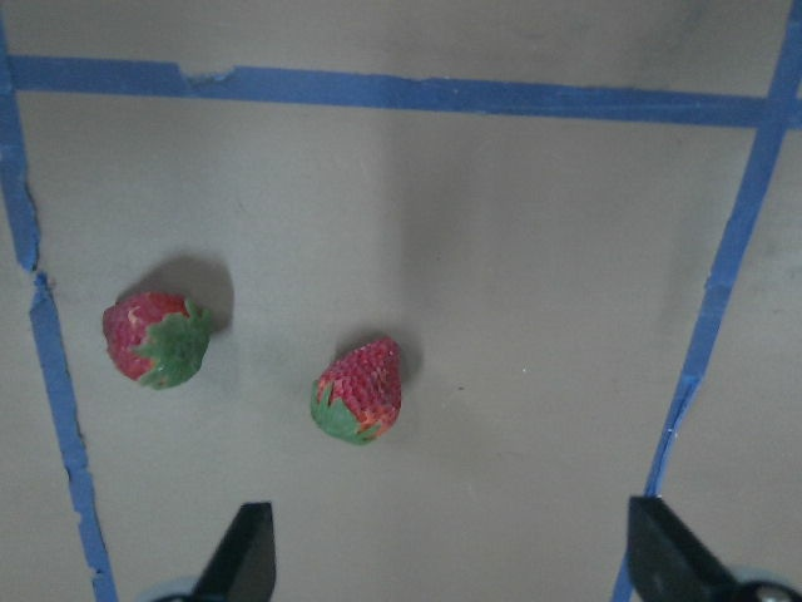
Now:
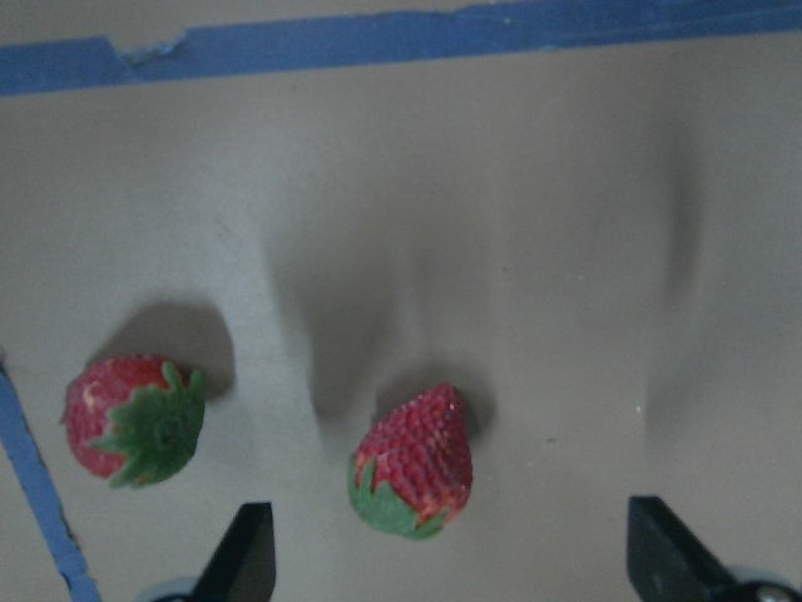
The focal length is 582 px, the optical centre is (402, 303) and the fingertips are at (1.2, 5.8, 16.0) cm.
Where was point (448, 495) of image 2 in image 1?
[383, 412]
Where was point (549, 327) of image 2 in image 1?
[466, 304]
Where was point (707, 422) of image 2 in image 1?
[573, 384]
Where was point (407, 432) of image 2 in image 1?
[358, 366]
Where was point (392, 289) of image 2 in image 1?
[357, 264]
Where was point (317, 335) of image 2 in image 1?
[298, 293]
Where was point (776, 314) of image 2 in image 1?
[624, 312]
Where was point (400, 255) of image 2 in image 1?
[365, 241]
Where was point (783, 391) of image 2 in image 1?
[627, 368]
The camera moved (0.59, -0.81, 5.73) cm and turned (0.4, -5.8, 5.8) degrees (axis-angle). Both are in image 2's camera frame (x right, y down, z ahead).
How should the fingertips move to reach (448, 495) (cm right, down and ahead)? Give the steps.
In image 1: (383, 412)
Lens distortion: small
With the camera's turn undone = (383, 412) rotated by (-0.4, 5.8, -5.8) degrees = (453, 415)
Shift in y = 415 - 495 = -80 px
Pixels from centre = 415 - 303 = 112 px
Depth = (focal length * move down - pixels from centre * move ahead) / shift = (582 * (-0.81) - 112 * 5.73) / (-80) = (-471.42 - 641.76) / (-80) = -1113.18 / (-80) = 13.9 cm
Right of the camera = (x - centre x) * depth / focal length = (448 - 402) * 13.9 / 582 = 1.1 cm
Down from the camera = (y - centre y) * depth / focal length = (495 - 303) * 13.9 / 582 = 4.6 cm
Offset = (right, down, depth) - fingertips = (1.1, 4.6, 13.9) - (1.2, 5.8, 16.0) = (-0.1, -1.2, -2.1) cm
Is that point where the fingertips would close? maybe
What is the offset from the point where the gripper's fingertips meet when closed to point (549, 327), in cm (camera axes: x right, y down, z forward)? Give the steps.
In image 1: (466, 304)
Lens distortion: small
With the camera's turn undone = (466, 304) rotated by (-0.4, 5.8, -5.8) degrees = (526, 299)
Shift in y = 299 - 327 = -28 px
Pixels from centre = 299 - 303 = -4 px
Depth = (focal length * move down - pixels from centre * move ahead) / shift = (582 * (-0.81) - (-4) * 5.73) / (-28) = (-471.42 - (-22.92)) / (-28) = -448.5 / (-28) = 16.0 cm
Right of the camera = (x - centre x) * depth / focal length = (549 - 402) * 16.0 / 582 = 4.0 cm
Down from the camera = (y - centre y) * depth / focal length = (327 - 303) * 16.0 / 582 = 0.7 cm
Offset = (right, down, depth) - fingertips = (4.0, 0.7, 16.0) - (1.2, 5.8, 16.0) = (2.8, -5.1, 0.0) cm
Is that point where the fingertips would close? no
